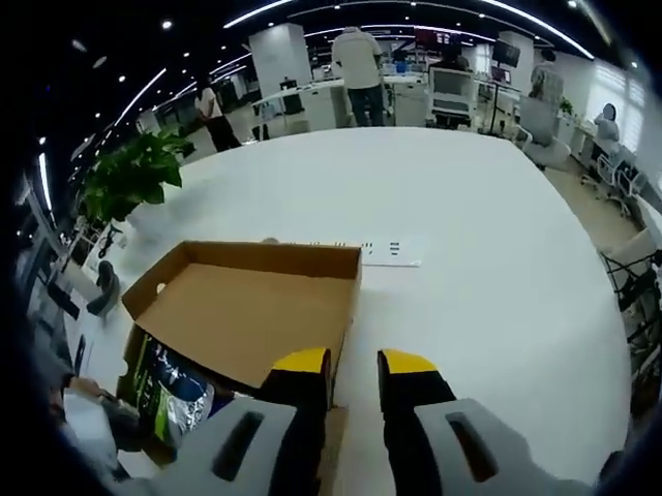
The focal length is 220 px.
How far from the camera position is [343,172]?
0.494 metres

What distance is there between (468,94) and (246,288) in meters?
2.533

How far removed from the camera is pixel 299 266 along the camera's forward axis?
263mm

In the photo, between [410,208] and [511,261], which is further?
[410,208]

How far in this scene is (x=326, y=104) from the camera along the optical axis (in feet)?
7.751

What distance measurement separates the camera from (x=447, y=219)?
352mm

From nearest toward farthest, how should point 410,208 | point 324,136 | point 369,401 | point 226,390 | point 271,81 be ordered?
point 226,390
point 369,401
point 410,208
point 324,136
point 271,81

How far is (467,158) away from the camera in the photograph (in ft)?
1.632

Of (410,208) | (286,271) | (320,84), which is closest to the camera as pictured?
(286,271)

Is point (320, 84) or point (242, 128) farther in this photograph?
point (242, 128)

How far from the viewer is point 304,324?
20.5 centimetres

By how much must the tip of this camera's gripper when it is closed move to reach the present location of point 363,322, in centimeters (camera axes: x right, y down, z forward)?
(0.8, 3.1, 12.9)

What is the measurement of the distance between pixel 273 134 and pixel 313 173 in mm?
3523

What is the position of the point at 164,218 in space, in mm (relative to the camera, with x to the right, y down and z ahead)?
(-607, -112, 527)

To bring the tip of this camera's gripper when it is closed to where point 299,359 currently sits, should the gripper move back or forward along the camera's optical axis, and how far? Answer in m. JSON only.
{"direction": "back", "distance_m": 0.034}

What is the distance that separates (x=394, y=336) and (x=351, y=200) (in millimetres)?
269

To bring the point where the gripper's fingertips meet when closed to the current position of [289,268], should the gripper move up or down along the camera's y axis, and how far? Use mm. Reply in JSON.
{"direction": "up", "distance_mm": 35}

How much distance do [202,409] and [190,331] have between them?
0.092m

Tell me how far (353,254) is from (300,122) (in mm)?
4143

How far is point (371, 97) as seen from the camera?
197.9 centimetres

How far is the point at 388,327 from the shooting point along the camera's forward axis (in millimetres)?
248

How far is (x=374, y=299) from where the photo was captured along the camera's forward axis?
27.5 centimetres

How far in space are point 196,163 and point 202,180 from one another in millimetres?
340

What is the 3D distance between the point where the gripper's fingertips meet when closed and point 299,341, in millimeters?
87

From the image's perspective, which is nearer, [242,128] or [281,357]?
[281,357]

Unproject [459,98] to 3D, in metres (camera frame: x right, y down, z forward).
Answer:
(1.162, -1.603, 1.628)

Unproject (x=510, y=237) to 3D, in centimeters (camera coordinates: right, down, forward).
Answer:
(28.7, -2.7, 30.7)
